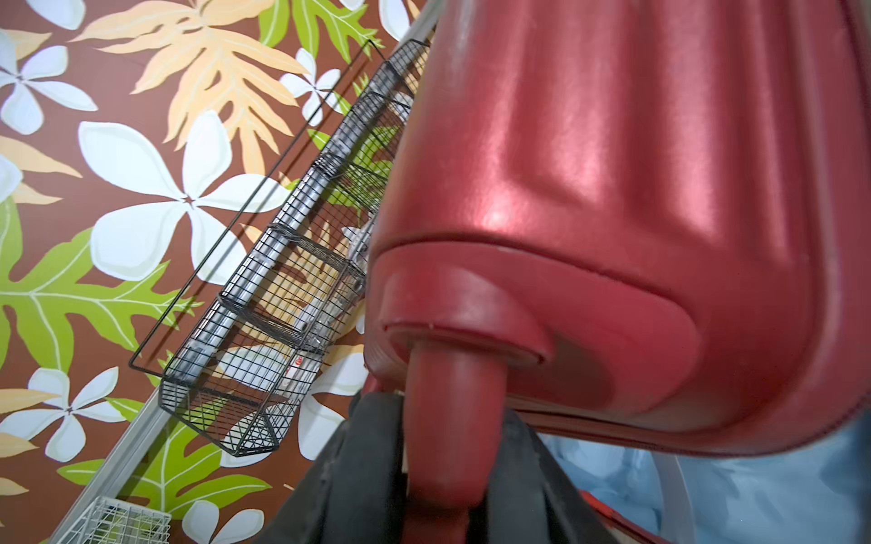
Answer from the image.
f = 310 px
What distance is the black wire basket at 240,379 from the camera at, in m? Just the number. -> 0.451
